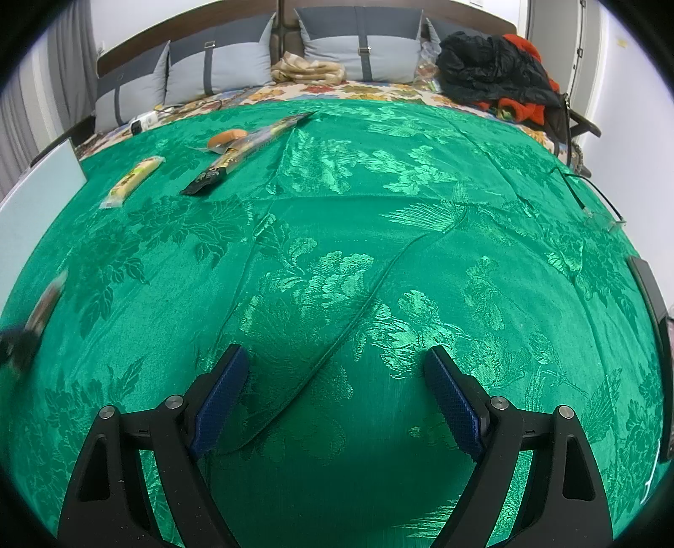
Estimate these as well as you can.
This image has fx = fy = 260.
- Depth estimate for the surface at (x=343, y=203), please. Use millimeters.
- It's roughly 190 mm from the lens.
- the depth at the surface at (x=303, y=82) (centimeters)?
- The depth is 85.0 cm.
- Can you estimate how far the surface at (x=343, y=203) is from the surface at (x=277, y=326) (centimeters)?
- I get 10.7 cm.
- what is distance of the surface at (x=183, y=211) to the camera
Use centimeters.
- About 19.6 cm from the camera.
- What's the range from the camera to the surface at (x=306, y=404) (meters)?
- That's 0.106 m.
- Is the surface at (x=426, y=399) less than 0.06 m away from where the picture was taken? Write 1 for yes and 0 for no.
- 0
